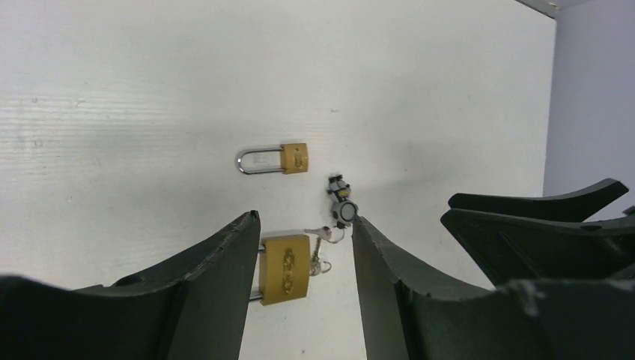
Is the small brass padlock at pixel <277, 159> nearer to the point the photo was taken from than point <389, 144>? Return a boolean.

True

